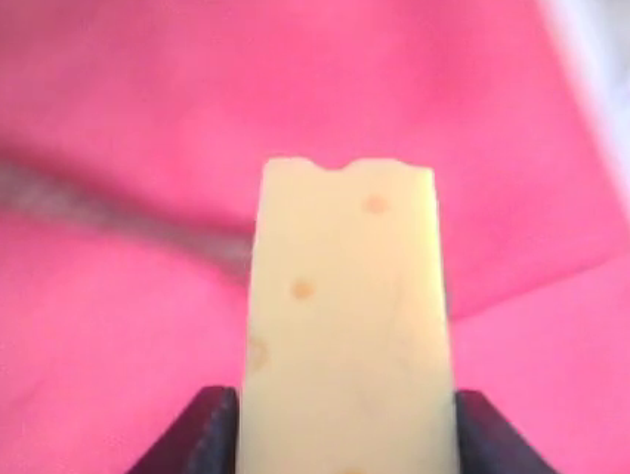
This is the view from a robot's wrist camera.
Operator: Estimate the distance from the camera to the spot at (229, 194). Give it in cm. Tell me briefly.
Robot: Its depth is about 23.7 cm.
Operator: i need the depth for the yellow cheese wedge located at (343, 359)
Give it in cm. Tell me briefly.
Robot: Close to 10.9 cm.
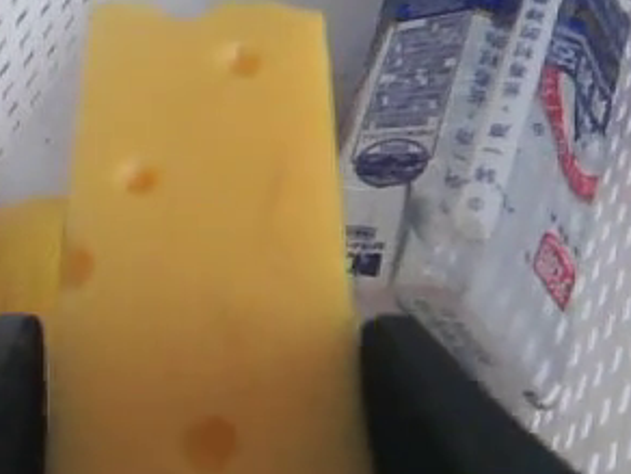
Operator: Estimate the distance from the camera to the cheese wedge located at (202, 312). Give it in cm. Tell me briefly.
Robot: Its depth is about 11.1 cm.
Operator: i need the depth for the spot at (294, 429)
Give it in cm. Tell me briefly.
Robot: Close to 10.8 cm.
